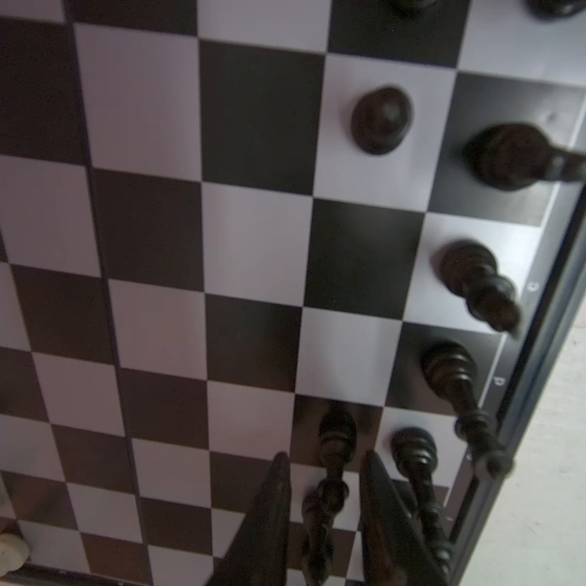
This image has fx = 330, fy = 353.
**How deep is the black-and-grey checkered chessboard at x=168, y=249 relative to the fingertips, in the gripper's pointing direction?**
About 2.1 cm, forward only.

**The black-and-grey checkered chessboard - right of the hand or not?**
no

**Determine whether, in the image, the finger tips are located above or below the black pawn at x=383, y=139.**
The finger tips appear below the black pawn at x=383, y=139 in the image.

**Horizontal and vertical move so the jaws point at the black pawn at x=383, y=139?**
1.3 cm right and 8.3 cm up, then it's aligned.

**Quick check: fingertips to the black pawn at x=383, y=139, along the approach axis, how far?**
1.1 cm forward.

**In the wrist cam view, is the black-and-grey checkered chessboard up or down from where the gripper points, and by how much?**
Move 5.8 cm up.

